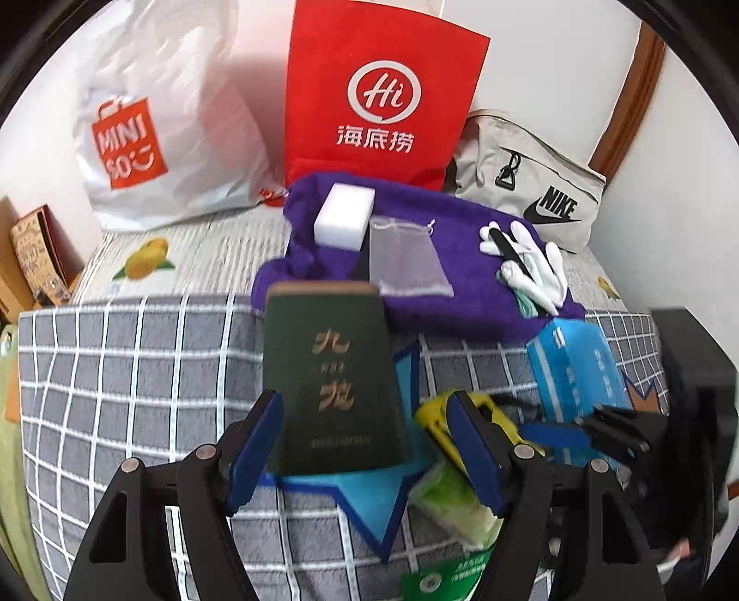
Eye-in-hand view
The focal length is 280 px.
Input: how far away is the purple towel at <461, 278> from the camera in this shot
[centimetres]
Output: The purple towel at <461, 278> sits about 30.5 cm away.
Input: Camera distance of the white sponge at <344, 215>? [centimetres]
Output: It's 27.9 cm away.
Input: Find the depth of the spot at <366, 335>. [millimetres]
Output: I'd say 173 mm.
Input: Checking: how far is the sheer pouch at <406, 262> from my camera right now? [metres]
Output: Somewhere near 0.286 m.
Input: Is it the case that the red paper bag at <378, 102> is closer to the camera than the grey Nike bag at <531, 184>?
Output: Yes
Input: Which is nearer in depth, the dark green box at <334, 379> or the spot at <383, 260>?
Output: The dark green box at <334, 379> is closer.
